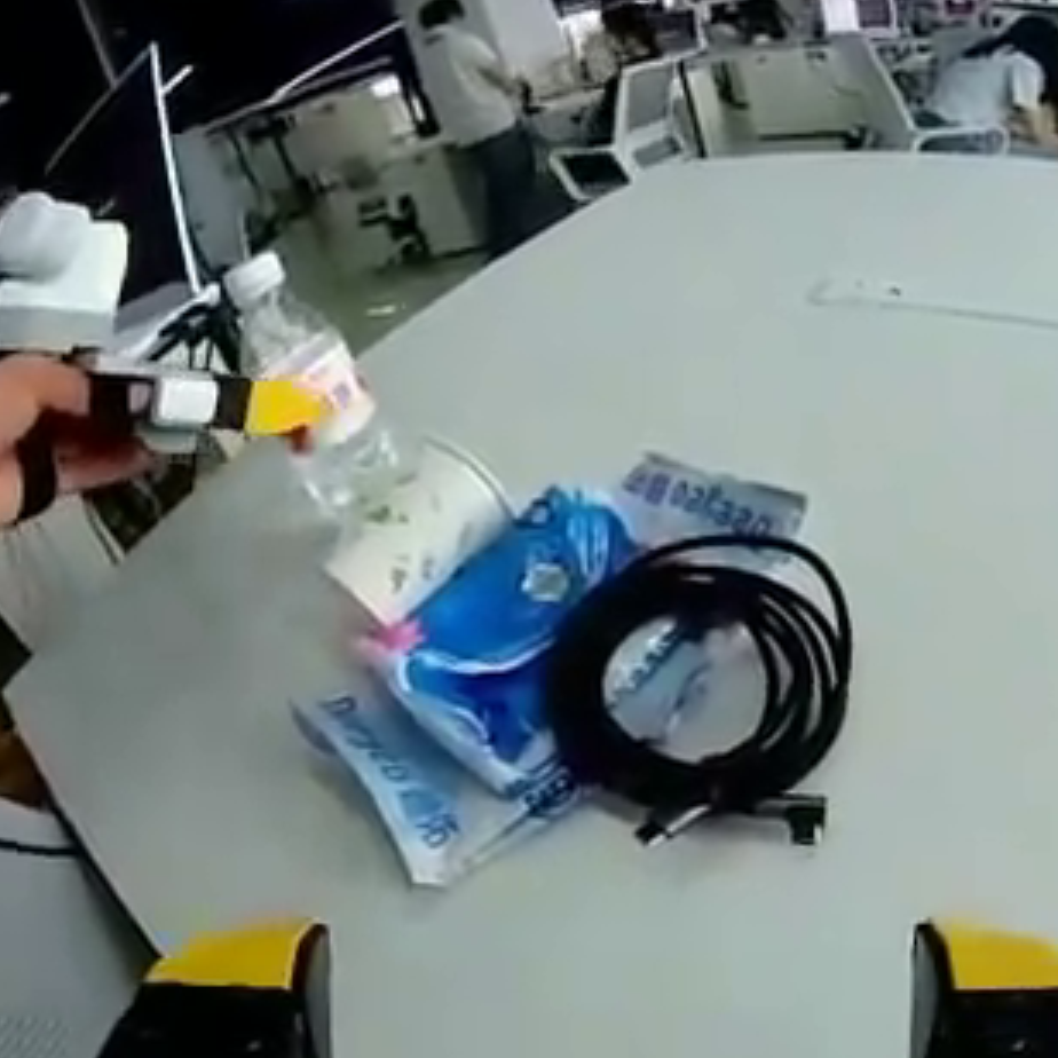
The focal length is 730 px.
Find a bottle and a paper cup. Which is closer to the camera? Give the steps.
Bottle: pixel (348, 455), depth: about 38.8 cm
Paper cup: pixel (448, 506), depth: about 31.7 cm
Compare the depths: 31.7 < 38.8
Closer to the camera: paper cup
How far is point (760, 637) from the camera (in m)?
0.260
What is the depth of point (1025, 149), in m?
1.691
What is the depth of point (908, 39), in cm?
214.3
